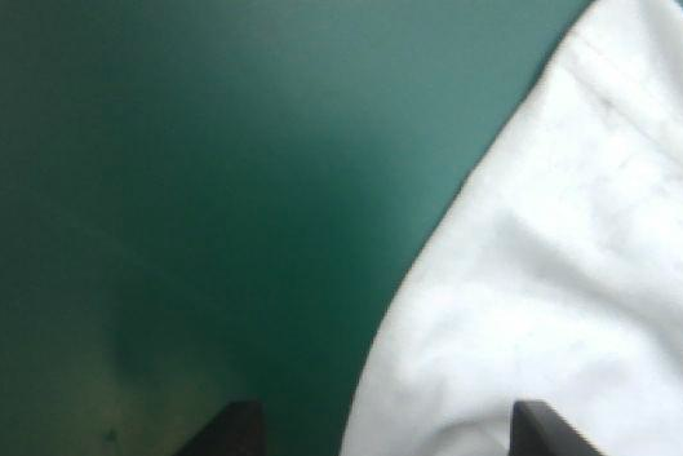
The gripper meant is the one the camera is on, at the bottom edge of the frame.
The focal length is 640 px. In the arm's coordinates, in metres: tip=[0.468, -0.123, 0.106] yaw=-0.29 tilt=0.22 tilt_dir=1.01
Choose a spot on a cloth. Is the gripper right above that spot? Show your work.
Cloth: pixel (611, 277)
Spot straight below the gripper: (387, 407)
Offset right in the picture ≈ 0.050 m
Offset up in the picture ≈ 0.028 m
Picture right, in the arm's axes = (cos(yaw), sin(yaw)) = (cos(-0.29), sin(-0.29)) = (0.958, -0.286)
Picture up, in the arm's axes = (-sin(yaw), cos(yaw)) = (0.286, 0.958)
Move = offset right × picture right + offset up × picture up = 0.050 × (0.958, -0.286) + 0.028 × (0.286, 0.958) = (0.056, 0.013) m
Target = tip + move = (0.468, -0.123) + (0.056, 0.013) = (0.524, -0.110) m
Distance to move = √(0.056² + 0.013²) = 0.057 m
Lined up (within 0.02 m)? 0.057 ≥ 0.02, so no
